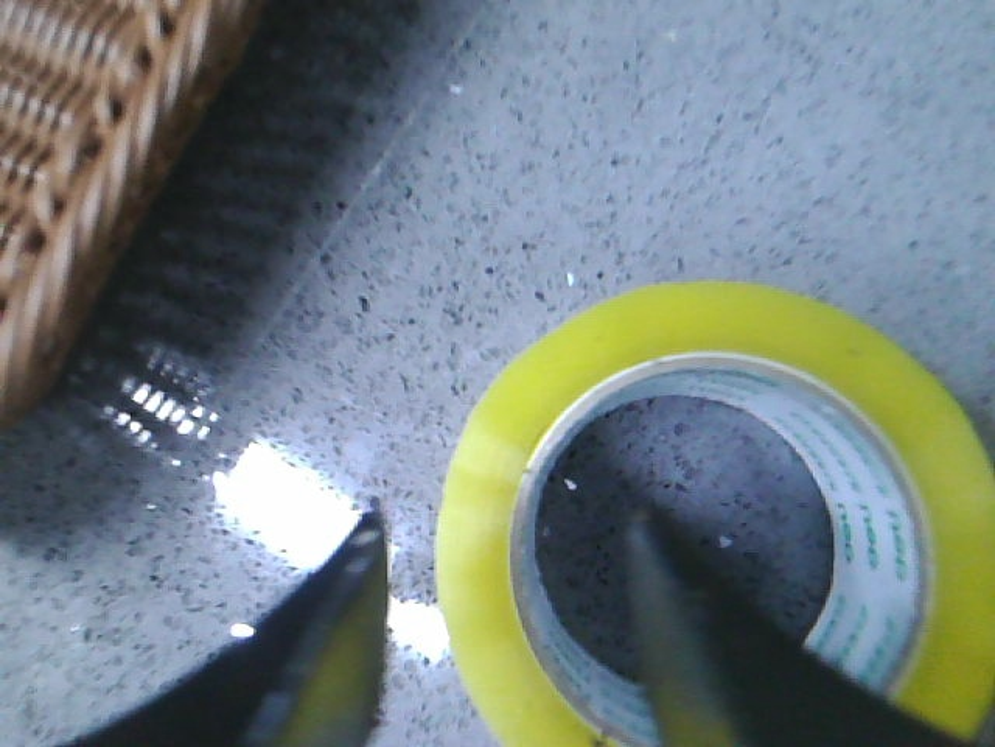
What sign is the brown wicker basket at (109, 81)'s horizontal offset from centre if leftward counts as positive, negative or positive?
positive
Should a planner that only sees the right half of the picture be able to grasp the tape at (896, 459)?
yes
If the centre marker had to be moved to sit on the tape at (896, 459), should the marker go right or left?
right
